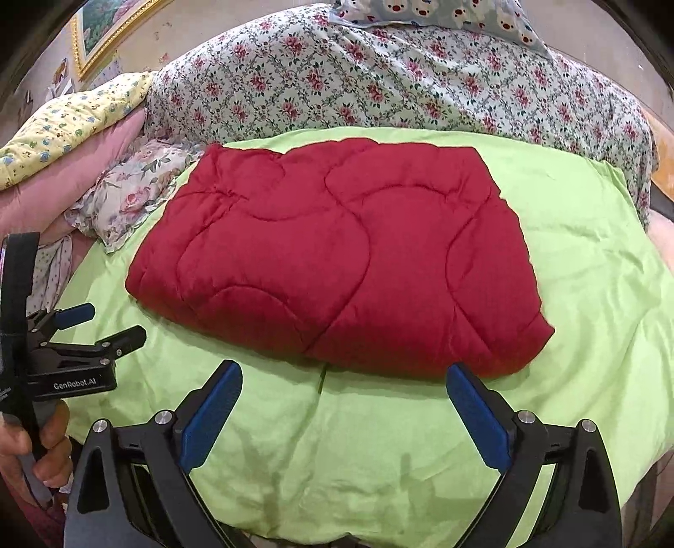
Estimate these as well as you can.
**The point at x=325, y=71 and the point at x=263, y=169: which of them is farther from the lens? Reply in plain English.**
I think the point at x=325, y=71.

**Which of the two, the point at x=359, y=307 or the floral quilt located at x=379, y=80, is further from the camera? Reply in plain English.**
I'd go with the floral quilt located at x=379, y=80.

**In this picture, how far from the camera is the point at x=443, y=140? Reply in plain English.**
49.9 centimetres or so.

